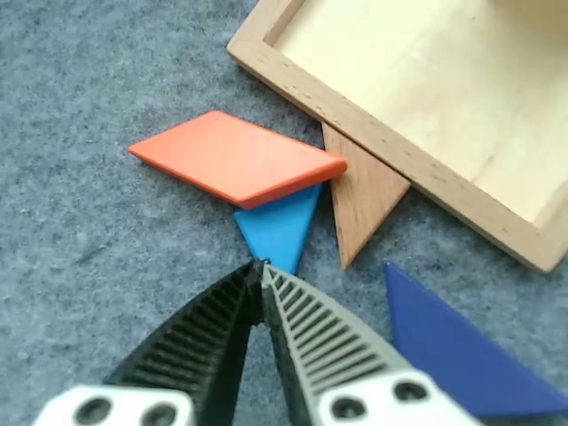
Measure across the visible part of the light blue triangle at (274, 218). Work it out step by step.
Actual size ≈ 2.2 cm
Endpoints: (243, 209), (308, 229)
Size in pixels = √((308 - 243)² + (229 - 209)²) = 68 px
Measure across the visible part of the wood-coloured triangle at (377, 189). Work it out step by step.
Actual size ≈ 2.3 cm
Endpoints: (332, 195), (410, 185)
Size in pixels = √((410 - 332)² + (195 - 185)²) = 79 px
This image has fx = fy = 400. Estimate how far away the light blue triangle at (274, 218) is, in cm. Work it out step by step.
Distance from the camera = focal length × actual size / size in pixels = 400 × 2.2 / 68 = 12.9 cm
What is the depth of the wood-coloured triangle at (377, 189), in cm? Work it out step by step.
Distance from the camera = focal length × actual size / size in pixels = 400 × 2.3 / 79 = 11.6 cm
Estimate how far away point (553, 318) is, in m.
0.119
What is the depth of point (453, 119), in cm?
12.4
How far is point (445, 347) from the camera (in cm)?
11.4
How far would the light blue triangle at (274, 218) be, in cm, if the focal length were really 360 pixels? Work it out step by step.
Distance from the camera = focal length × actual size / size in pixels = 360 × 2.2 / 68 = 11.6 cm
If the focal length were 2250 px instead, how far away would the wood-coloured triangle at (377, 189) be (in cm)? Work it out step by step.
Distance from the camera = focal length × actual size / size in pixels = 2250 × 2.3 / 79 = 65.5 cm
